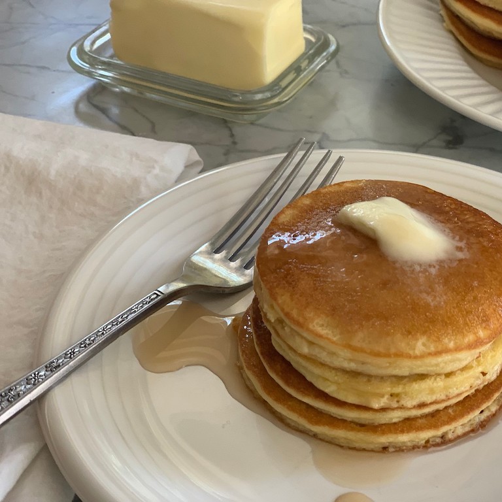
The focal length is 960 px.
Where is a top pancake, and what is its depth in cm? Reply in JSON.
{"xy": [385, 288], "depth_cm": 32.3}
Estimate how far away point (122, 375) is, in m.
0.334
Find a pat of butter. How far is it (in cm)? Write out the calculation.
Pixel: (399, 230)
Edge pixels: (342, 207), (460, 255)
Size in pixels = √((460 - 342)² + (255 - 207)²) = 127 px
True size ≈ 4.5 cm
Distance from the camera = focal length × true size / size in pixels = 960 × 4.5 / 127 = 34.0 cm
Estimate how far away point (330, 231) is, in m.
0.347
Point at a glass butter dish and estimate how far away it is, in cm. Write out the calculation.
Pixel: (198, 91)
Edge pixels: (70, 63), (308, 82)
Size in pixels = √((308 - 70)² + (82 - 63)²) = 239 px
True size ≈ 13.5 cm
Distance from the camera = focal length × true size / size in pixels = 960 × 13.5 / 239 = 54.2 cm
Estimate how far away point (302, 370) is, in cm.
33.2
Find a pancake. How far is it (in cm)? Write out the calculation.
Pixel: (380, 434)
Edge pixels: (250, 387), (499, 412)
Size in pixels = √((499 - 250)² + (412 - 387)²) = 250 px
True size ≈ 8.7 cm
Distance from the camera = focal length × true size / size in pixels = 960 × 8.7 / 250 = 33.4 cm
